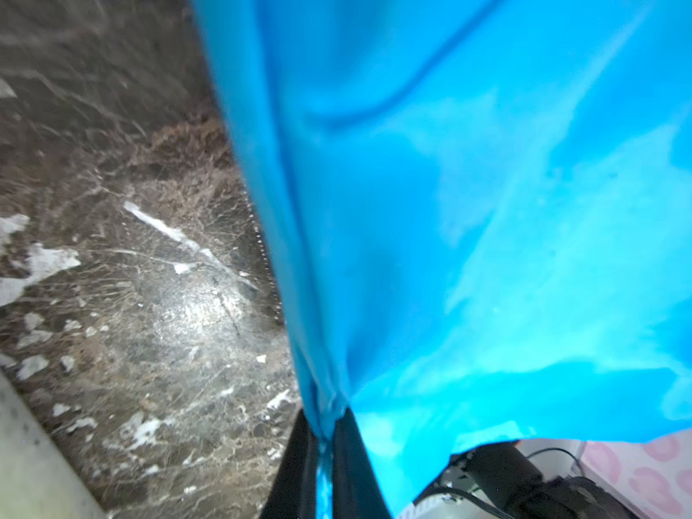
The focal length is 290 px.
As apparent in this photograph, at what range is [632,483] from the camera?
1.713 feet

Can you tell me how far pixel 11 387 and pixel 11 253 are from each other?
0.070m

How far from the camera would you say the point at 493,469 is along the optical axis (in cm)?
35.3

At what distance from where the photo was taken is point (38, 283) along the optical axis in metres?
0.132

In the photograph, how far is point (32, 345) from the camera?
138 millimetres

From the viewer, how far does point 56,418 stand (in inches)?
6.08

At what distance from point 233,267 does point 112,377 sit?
92mm

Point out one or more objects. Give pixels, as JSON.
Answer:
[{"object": "raincoat", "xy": [481, 224]}]

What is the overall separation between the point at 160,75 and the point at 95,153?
0.149 ft

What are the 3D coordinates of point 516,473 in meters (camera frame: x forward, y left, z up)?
(0.338, -0.188, -0.223)

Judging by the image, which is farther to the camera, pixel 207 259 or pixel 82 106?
pixel 207 259

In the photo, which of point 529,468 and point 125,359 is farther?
point 529,468

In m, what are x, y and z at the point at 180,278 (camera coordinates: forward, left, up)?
(0.161, 0.096, -0.010)

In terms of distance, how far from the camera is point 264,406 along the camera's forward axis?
21.8 cm

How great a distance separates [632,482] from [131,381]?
755 mm

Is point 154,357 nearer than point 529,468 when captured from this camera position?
Yes

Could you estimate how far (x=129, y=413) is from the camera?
17.3 cm

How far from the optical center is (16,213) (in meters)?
0.120
